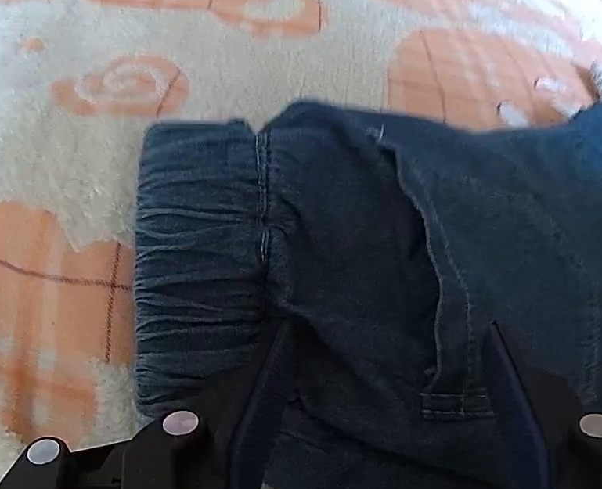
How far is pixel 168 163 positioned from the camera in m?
0.15

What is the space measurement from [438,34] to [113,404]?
323 millimetres

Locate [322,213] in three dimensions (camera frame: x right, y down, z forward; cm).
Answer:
(0.7, -0.9, 14.5)

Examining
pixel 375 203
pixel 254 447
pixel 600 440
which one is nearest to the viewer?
pixel 600 440

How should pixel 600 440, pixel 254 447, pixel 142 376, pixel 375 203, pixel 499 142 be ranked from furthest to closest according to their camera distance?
pixel 499 142 > pixel 375 203 > pixel 142 376 > pixel 254 447 > pixel 600 440

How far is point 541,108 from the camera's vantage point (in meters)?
0.29

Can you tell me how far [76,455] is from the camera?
0.253ft

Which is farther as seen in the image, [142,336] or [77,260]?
[77,260]

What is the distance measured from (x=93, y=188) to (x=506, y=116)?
24.3 cm

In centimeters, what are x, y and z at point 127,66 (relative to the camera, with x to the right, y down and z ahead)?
(-9.7, -9.3, 23.7)

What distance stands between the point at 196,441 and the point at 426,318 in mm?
83

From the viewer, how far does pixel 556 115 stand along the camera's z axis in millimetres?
296

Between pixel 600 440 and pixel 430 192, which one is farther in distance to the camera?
pixel 430 192

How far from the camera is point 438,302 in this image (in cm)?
13.7

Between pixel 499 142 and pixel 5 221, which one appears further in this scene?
pixel 499 142

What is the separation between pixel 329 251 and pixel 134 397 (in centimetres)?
8.0

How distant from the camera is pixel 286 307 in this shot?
0.13 m

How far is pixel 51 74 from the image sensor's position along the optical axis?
22.3 cm

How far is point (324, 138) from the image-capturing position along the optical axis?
156mm

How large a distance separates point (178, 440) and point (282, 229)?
3.06 inches

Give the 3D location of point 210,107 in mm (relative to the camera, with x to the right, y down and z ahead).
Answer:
(-46, -67, 229)

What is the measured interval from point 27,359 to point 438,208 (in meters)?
0.16

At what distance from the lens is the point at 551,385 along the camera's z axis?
0.08m
